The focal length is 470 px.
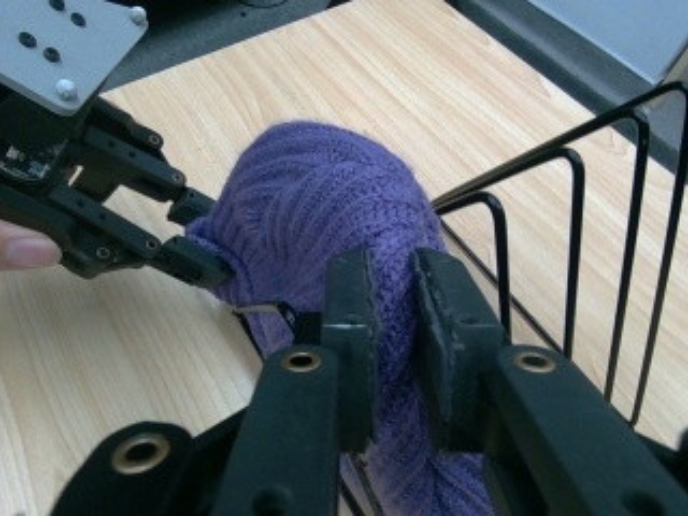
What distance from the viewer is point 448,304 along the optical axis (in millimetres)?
82

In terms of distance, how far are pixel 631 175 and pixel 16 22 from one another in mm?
398

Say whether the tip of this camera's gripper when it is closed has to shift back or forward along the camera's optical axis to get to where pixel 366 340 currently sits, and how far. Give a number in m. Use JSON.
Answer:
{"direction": "back", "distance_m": 0.035}

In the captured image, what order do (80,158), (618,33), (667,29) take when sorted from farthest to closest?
1. (618,33)
2. (667,29)
3. (80,158)

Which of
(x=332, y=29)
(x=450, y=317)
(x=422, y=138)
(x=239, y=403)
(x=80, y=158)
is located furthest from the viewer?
(x=332, y=29)

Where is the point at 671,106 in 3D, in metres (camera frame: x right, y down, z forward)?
(0.897, -0.415, 1.252)

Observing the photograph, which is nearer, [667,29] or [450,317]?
[450,317]

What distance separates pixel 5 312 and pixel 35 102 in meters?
0.196

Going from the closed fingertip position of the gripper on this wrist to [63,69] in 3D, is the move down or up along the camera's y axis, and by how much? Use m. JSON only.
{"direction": "up", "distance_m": 0.067}

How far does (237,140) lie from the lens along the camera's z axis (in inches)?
14.83

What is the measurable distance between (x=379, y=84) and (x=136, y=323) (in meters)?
0.279

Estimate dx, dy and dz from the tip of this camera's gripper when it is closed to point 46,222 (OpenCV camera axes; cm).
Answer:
(-12.7, -2.0, 7.2)

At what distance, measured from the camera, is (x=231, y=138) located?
0.378 meters

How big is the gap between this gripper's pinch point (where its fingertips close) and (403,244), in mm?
11

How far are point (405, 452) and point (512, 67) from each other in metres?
0.423

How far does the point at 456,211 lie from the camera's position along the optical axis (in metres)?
0.343

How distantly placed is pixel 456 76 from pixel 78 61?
344mm

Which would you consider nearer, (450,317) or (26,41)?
(450,317)

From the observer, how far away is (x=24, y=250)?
0.599 ft

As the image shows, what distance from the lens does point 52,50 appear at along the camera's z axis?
0.150 m

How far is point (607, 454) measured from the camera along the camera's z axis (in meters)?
0.051

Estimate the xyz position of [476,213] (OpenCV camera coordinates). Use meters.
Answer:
(0.097, -0.032, 0.343)

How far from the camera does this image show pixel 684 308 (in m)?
0.307

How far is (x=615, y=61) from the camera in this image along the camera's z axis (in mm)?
1242

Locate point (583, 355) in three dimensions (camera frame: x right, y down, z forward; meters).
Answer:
(0.150, 0.061, 0.288)

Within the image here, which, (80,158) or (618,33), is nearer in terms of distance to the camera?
(80,158)

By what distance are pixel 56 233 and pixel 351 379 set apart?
0.163 meters
